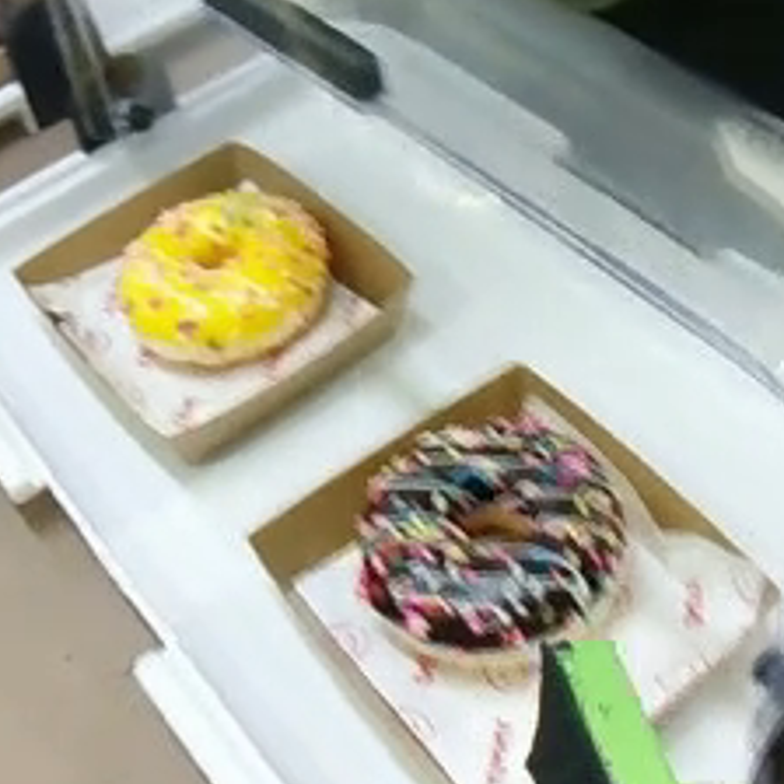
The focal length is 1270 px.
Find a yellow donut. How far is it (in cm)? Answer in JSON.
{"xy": [225, 281], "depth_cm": 54.6}
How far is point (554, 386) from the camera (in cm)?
47.9
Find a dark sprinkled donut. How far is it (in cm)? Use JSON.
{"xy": [491, 530], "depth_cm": 43.0}
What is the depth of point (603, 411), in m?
0.505
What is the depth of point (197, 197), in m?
0.624
